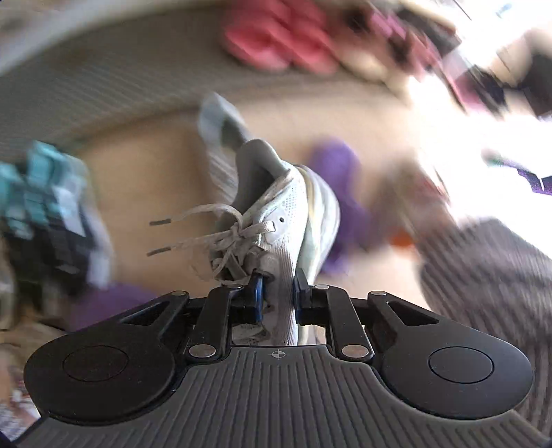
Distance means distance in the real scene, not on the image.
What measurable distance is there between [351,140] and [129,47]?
0.509m

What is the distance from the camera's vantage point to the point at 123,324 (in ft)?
0.225

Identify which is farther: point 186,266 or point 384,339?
point 186,266

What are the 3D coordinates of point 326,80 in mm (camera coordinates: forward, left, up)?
(465, -101, 291)

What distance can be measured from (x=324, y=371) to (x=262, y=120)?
47.1cm

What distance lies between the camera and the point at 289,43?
39.3 centimetres

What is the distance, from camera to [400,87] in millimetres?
479

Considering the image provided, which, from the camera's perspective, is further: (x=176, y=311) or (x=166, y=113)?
(x=166, y=113)

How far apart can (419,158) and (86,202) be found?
2.293 ft

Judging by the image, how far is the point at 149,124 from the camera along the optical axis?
367 millimetres

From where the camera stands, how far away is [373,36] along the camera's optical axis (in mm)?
394

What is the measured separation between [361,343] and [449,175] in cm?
69.8

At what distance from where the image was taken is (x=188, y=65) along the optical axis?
39.6 centimetres

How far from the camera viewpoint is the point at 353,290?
0.439 metres

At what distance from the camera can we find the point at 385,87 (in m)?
0.505

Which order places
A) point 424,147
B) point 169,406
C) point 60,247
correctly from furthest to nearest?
point 424,147
point 60,247
point 169,406

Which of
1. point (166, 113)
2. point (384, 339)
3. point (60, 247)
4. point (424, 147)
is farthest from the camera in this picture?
point (424, 147)

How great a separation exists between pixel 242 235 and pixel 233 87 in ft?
1.244

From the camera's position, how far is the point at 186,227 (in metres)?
0.396

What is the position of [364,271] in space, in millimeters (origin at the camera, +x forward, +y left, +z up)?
(449, -159, -86)

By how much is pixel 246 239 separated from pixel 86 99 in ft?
1.486

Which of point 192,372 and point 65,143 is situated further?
point 65,143

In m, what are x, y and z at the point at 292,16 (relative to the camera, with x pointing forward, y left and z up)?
(0.397, -0.031, 0.414)
